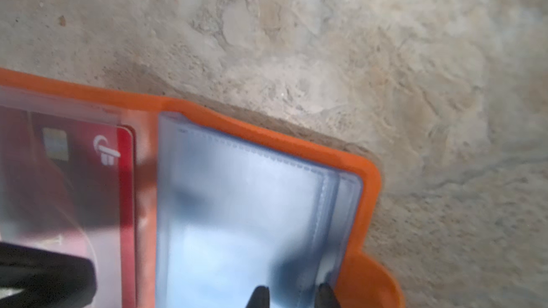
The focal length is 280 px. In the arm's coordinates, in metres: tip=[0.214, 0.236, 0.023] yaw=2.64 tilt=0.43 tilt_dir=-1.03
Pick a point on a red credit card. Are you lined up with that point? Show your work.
Red credit card: at (57, 164)
Where the gripper would land: (287, 296)
Error right in the image: about -0.083 m
Error up in the image: about 0.040 m
Image right, in the arm's axes = (cos(yaw), sin(yaw)) = (cos(2.64), sin(2.64)) = (-0.877, 0.481)
Image up, in the arm's axes = (-sin(yaw), cos(yaw)) = (-0.481, -0.877)
Move = error right * image right + error up * image up = -0.083 * (-0.877, 0.481) + 0.040 * (-0.481, -0.877) = (0.054, -0.075) m
Target = tip + move = (0.214, 0.236) + (0.054, -0.075) = (0.268, 0.161) m
Distance to move = sqrt(0.054^2 + (-0.075)^2) = 0.092 m
Lined up (within 0.02 m)? 0.092 >= 0.02, so no
